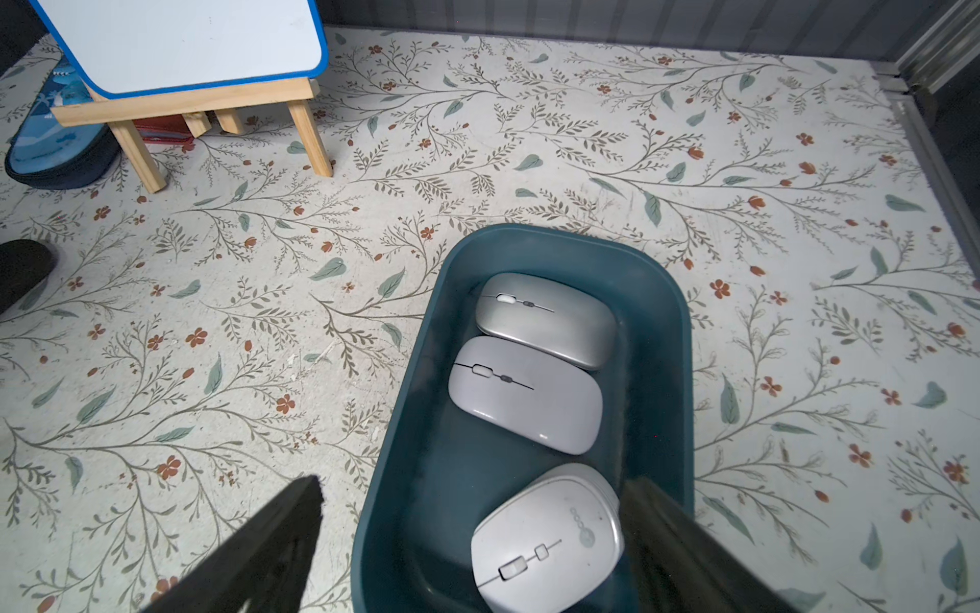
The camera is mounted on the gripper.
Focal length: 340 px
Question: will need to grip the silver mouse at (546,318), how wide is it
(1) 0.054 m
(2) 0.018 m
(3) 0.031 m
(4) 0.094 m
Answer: (1) 0.054 m

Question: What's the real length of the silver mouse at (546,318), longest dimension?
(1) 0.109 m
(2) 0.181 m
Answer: (1) 0.109 m

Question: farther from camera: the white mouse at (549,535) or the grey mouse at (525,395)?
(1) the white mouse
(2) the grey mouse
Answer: (2) the grey mouse

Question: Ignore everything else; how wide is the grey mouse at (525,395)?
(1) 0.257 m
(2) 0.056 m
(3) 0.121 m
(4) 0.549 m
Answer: (2) 0.056 m

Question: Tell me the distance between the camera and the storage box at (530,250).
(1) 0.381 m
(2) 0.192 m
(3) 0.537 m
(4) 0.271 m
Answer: (4) 0.271 m

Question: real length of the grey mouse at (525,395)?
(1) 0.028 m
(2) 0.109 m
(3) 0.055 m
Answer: (2) 0.109 m

